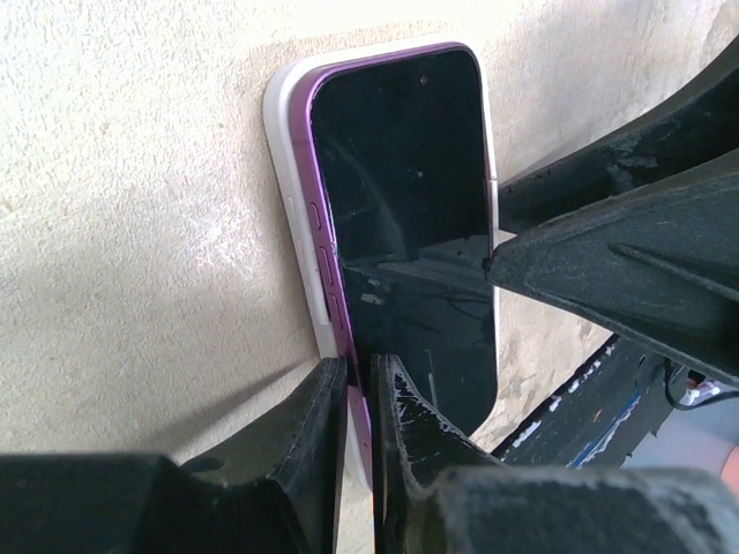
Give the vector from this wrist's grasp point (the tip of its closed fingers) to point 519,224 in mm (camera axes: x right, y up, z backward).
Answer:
(59, 46, -39)

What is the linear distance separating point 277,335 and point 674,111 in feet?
0.489

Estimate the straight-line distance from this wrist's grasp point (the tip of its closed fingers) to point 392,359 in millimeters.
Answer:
16

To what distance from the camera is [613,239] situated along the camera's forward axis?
0.442 ft

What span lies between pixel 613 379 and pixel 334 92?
0.281 meters

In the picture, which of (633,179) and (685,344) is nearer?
(685,344)

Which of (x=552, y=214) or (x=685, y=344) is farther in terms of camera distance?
(x=552, y=214)

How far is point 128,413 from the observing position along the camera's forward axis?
0.415ft

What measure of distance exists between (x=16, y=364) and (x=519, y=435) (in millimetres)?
225

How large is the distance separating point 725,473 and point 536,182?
2.113 ft

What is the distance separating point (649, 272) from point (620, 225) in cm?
1.7

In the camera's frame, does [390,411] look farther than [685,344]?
No

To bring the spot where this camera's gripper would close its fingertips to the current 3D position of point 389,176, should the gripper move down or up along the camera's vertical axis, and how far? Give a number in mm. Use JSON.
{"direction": "up", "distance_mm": 54}

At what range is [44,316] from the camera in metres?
0.109

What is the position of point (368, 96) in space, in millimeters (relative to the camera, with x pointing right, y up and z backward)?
(0, 45, -124)

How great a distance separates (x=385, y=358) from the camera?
5.45 inches

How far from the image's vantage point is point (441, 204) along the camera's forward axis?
0.486ft

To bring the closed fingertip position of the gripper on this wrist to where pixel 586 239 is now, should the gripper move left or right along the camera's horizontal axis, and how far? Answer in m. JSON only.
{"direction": "right", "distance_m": 0.063}

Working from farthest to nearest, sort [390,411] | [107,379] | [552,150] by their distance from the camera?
1. [552,150]
2. [107,379]
3. [390,411]

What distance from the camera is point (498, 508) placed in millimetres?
31

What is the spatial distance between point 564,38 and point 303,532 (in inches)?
8.10

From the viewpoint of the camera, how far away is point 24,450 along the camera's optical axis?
11.4cm

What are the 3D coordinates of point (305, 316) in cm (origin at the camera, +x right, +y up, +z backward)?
(-1.9, -1.2, -15.3)

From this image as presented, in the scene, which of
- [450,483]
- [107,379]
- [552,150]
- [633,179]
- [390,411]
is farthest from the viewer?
[552,150]

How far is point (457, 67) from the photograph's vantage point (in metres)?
0.137

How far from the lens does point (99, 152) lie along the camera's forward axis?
0.108m

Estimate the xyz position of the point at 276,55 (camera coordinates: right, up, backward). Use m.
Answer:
(-0.023, 0.056, -0.127)
